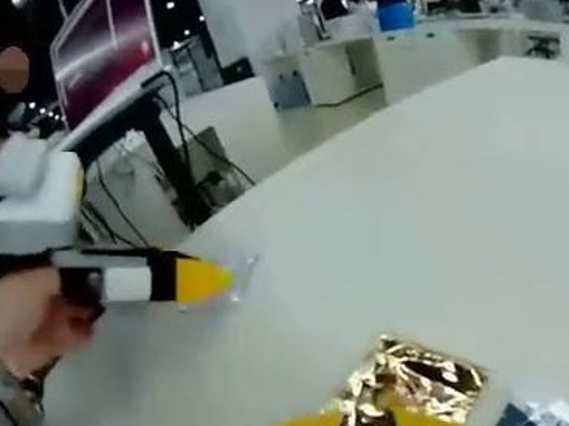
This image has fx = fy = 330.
**Question:** dist the crumpled gold foil sachet at column 417, row 378 to the point at column 566, row 44?
**Answer:** It's about 2.162 m.

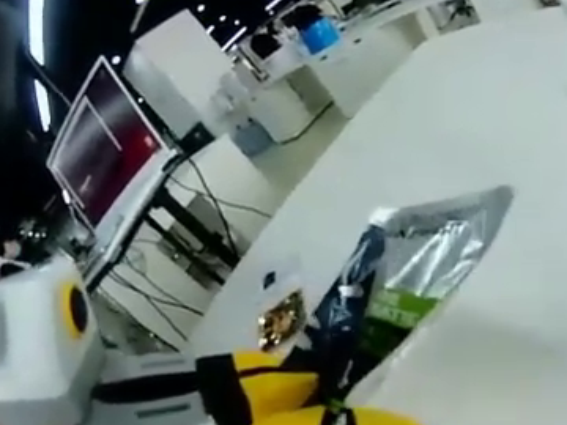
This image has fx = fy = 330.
**Question:** dist the point at column 293, row 230 to the point at column 320, row 177?
**Answer:** It's about 0.126 m.

